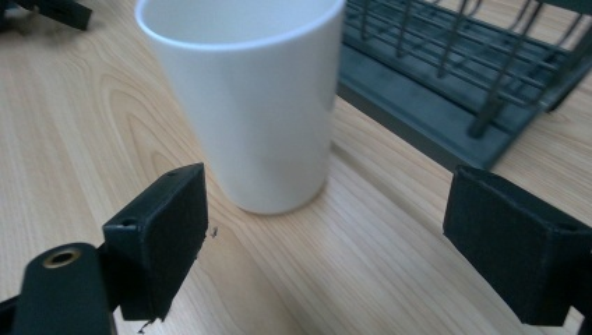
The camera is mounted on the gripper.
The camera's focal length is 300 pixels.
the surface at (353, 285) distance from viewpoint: 14.0 cm
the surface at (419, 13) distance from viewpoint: 21.3 cm
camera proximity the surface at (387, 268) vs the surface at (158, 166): The surface at (387, 268)
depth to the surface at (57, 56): 28.3 cm
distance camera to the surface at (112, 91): 24.5 cm
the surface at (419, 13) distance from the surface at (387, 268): 17.8 cm
